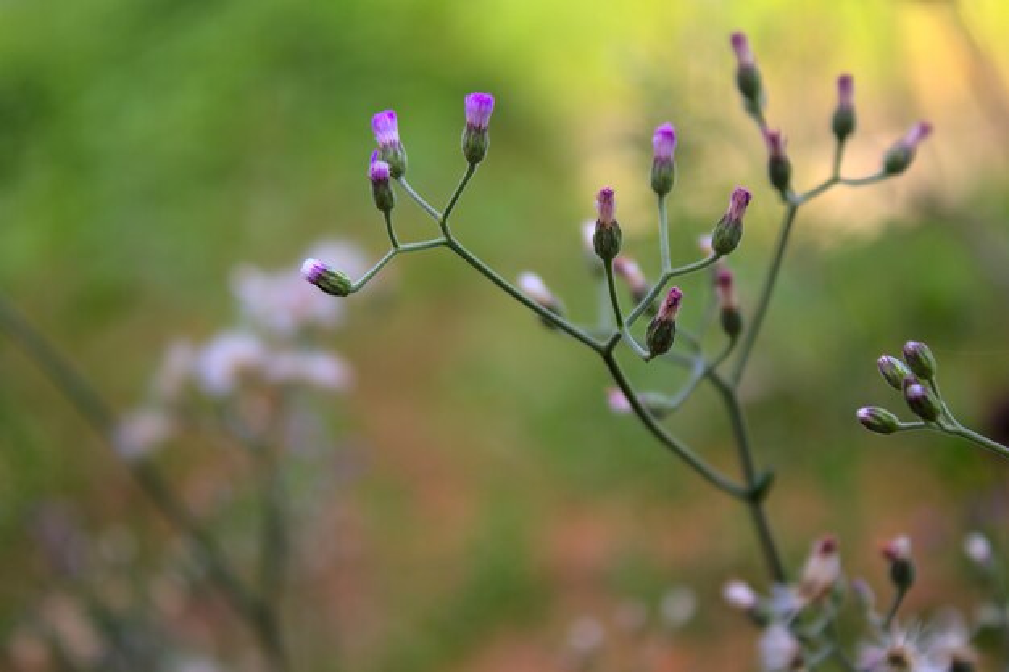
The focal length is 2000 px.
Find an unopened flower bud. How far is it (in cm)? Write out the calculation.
Position in the image: (747, 73)
Edges: (737, 33), (756, 112)
Size in the image = √((756 - 737)² + (112 - 33)²) = 81 px
Physical size ≈ 1.1 cm
Depth = focal length · physical size / size in the image = 2000 · 1.1 / 81 = 27.2 cm
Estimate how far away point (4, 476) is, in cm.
50.5
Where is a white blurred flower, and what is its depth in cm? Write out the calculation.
Position in the image: (310, 369)
Edges: (266, 363), (352, 374)
Size in the image = √((352 - 266)² + (374 - 363)²) = 87 px
Physical size ≈ 1.6 cm
Depth = focal length · physical size / size in the image = 2000 · 1.6 / 87 = 36.8 cm
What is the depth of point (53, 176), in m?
0.533
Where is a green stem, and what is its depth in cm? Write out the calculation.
Position in the image: (750, 477)
Edges: (713, 371), (779, 582)
Size in the image = √((779 - 713)² + (582 - 371)²) = 221 px
Physical size ≈ 2.9 cm
Depth = focal length · physical size / size in the image = 2000 · 2.9 / 221 = 26.2 cm
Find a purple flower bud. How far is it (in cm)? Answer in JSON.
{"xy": [606, 226], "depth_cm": 23.2}
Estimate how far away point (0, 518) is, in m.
0.469
